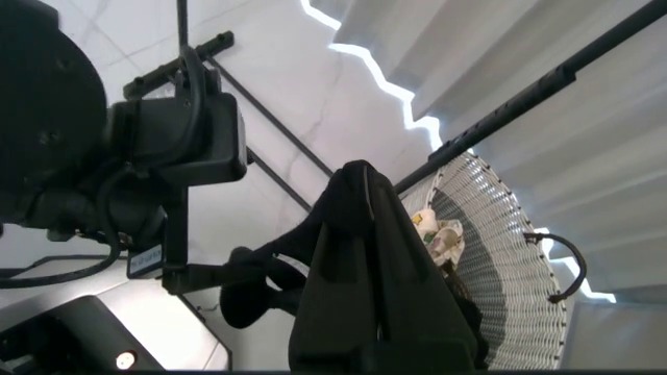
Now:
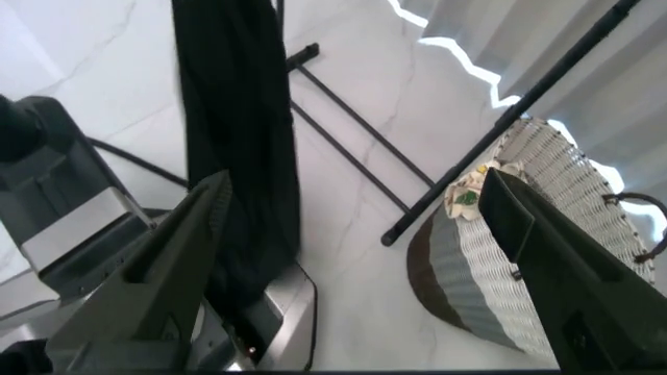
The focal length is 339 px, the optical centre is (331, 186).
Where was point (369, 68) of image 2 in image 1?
[291, 65]
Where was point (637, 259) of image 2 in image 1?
[551, 299]
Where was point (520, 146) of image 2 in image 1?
[450, 176]
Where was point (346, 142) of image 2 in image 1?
[265, 153]
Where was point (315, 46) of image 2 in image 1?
[229, 35]
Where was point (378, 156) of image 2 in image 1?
[302, 170]
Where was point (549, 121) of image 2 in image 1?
hidden
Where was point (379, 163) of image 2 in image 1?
[303, 177]
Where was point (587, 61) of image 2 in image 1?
[507, 81]
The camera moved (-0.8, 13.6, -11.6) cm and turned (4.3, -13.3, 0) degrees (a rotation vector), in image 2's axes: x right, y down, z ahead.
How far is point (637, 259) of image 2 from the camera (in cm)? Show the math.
In image 1: (551, 299)
Lens distortion: small
Without the rotation = (551, 299) rotated by (-4.3, 13.3, 0) degrees = (696, 357)
Parallax in y = 357 − 259 = 98 px
Pixels from centre = 357 − 186 = 171 px
Depth = (focal length × move down − pixels from centre × move ahead) ÷ parallax = (339 × 13.6 − 171 × (-11.6)) ÷ 98 = (4610.4 − (-1983.6)) ÷ 98 = 6594 ÷ 98 = 67.3 cm
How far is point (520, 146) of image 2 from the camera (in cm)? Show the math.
In image 1: (450, 176)
Lens distortion: small
Without the rotation = (450, 176) rotated by (-4.3, 13.3, 0) degrees = (548, 202)
Parallax in y = 202 − 146 = 56 px
Pixels from centre = 202 − 186 = 16 px
Depth = (focal length × move down − pixels from centre × move ahead) ÷ parallax = (339 × 13.6 − 16 × (-11.6)) ÷ 56 = (4610.4 − (-185.6)) ÷ 56 = 4796 ÷ 56 = 85.6 cm
